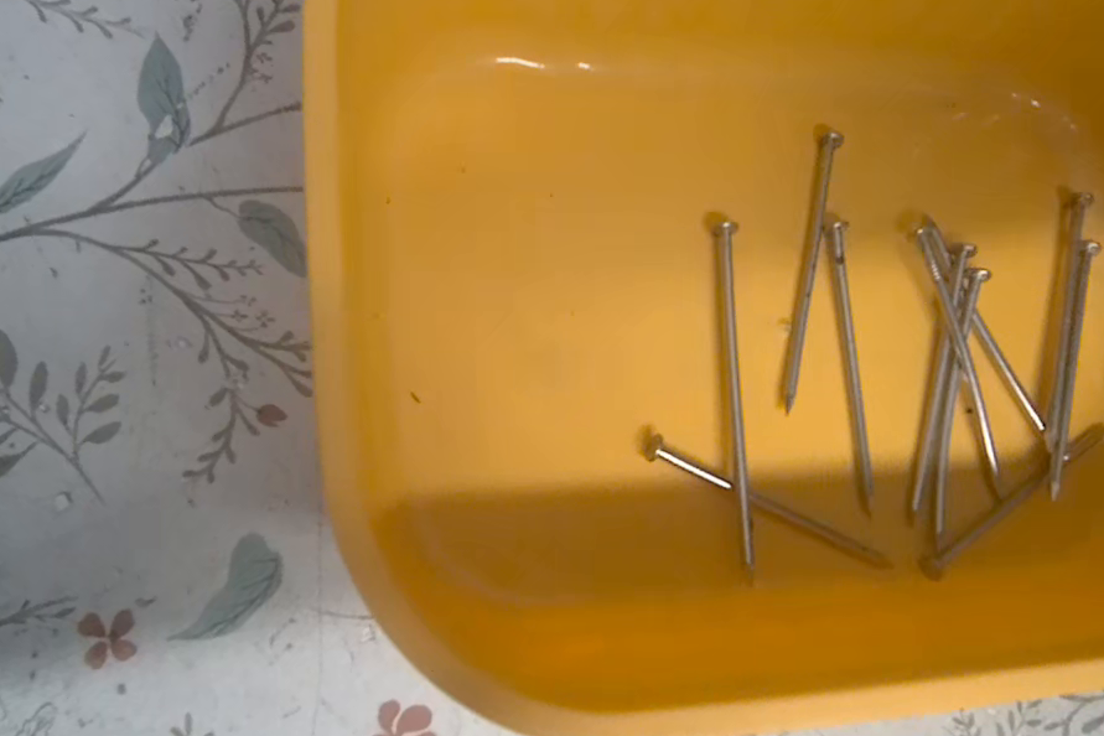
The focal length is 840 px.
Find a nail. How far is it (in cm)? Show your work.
Location: (833, 136)
Edge pixels: (783, 401), (832, 131)
Apparent span = sqrt((832 - 783)^2 + (401 - 131)^2) = 274 px
Real span ≈ 7.2 cm
Distance = focal length * real span / apparent span = 840 * 7.2 / 274 = 22.1 cm
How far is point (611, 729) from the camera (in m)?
0.138
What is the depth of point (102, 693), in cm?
18.2
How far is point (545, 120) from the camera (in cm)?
21.4
